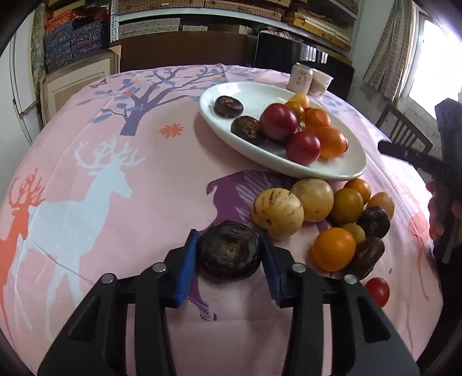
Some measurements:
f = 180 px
Input: Work out whether the paper cup seen at (321,81) or the white plate seen at (254,95) is the more distant one.
Output: The paper cup is more distant.
Input: Estimate the dark fruit seen at (228,255)'s real width, not how big it looks in the image.
Output: Best guess: 3.9 centimeters.
